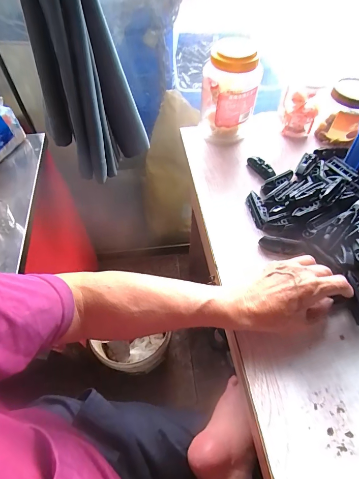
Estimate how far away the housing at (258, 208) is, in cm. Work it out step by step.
Endpoints: (250, 192), (264, 226)
Physical size ≈ 6.3 cm
Size in pixels = √((264 − 250)² + (226 − 192)²) = 37 px
Focal length ≈ 290 px
Depth = focal length × physical size ÷ size in pixels = 290 × 6.3 ÷ 37 = 49.4 cm
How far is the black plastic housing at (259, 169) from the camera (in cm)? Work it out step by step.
Endpoints: (249, 157), (272, 177)
Physical size ≈ 5.8 cm
Size in pixels = √((272 − 249)² + (177 − 157)²) = 30 px
Depth = focal length × physical size ÷ size in pixels = 290 × 5.8 ÷ 30 = 56.1 cm
